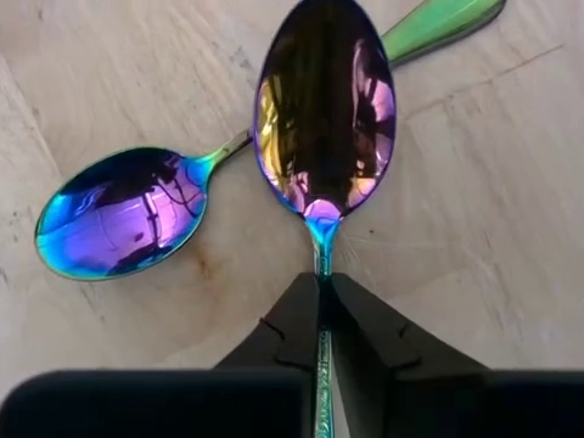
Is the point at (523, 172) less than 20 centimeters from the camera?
Yep.

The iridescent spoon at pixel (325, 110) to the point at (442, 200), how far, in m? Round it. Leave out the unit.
0.04

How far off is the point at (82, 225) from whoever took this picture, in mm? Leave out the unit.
95

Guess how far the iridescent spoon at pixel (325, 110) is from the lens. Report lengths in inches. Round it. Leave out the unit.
4

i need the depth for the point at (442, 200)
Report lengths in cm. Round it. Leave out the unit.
10

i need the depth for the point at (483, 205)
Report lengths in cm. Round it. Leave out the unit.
10

